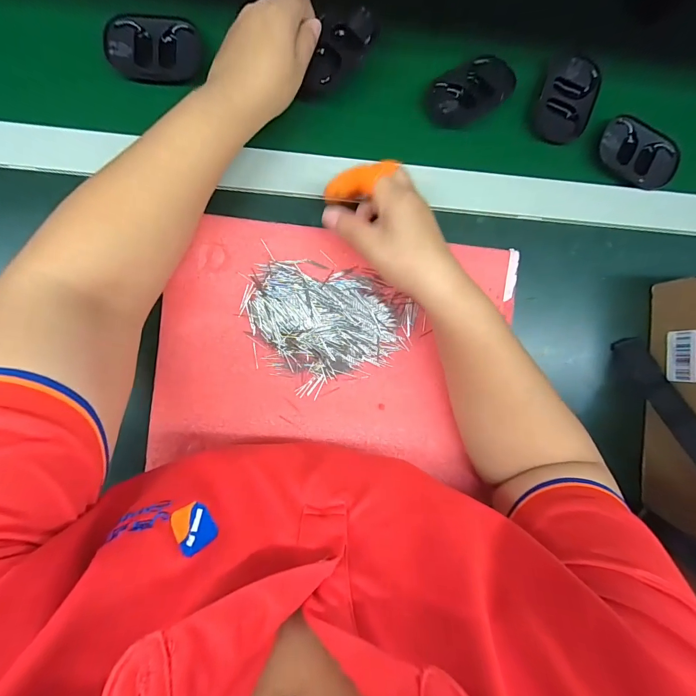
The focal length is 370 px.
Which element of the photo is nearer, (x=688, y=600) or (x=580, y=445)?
(x=688, y=600)

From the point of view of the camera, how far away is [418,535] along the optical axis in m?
0.223

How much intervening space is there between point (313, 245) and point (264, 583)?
0.285m

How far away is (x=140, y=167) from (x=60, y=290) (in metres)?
0.103

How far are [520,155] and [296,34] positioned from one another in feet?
0.889

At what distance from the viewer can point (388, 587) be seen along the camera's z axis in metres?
0.201

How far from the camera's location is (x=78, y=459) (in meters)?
0.195

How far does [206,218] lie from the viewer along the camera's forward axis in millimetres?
361

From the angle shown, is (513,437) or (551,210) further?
(551,210)

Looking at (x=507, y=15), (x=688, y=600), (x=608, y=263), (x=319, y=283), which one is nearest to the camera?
(x=688, y=600)

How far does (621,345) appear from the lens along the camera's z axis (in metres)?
0.396

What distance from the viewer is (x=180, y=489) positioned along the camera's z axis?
21.4cm

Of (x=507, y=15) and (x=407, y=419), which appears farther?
(x=507, y=15)

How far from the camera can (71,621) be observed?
0.136 meters

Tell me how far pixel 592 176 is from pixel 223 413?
460 mm

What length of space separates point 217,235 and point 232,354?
0.117 m

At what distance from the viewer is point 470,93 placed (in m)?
0.382

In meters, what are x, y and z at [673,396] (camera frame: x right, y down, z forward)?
(0.310, 0.047, 0.359)

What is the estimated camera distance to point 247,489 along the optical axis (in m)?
0.234

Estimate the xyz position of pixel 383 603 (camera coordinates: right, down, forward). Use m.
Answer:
(0.019, 0.136, 0.194)

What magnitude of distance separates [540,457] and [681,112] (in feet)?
2.030

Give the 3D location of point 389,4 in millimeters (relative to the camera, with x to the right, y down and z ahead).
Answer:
(60, -506, 558)

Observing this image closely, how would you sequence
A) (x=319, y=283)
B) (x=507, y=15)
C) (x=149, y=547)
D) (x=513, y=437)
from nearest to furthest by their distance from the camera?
(x=149, y=547) < (x=513, y=437) < (x=319, y=283) < (x=507, y=15)
